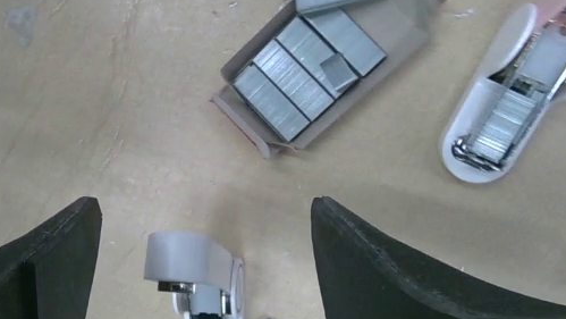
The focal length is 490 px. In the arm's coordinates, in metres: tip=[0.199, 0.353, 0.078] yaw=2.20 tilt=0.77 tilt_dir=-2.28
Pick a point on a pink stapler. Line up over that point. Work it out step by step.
Pink stapler: at (556, 38)
Going straight down, the gripper lands at: (241, 168)
Offset right in the picture ≈ 0.111 m
Offset up in the picture ≈ 0.052 m
Picture right, in the arm's axes = (cos(yaw), sin(yaw)) = (cos(2.20), sin(2.20)) = (-0.589, 0.808)
Picture up, in the arm's axes = (-sin(yaw), cos(yaw)) = (-0.808, -0.589)
Move = offset right * picture right + offset up * picture up = 0.111 * (-0.589, 0.808) + 0.052 * (-0.808, -0.589) = (-0.107, 0.059) m
New position = tip + move = (0.199, 0.353) + (-0.107, 0.059) = (0.092, 0.412) m
Length of the move = sqrt((-0.107)^2 + 0.059^2) = 0.122 m
Lined up already (within 0.02 m)? 0.122 >= 0.02, so no
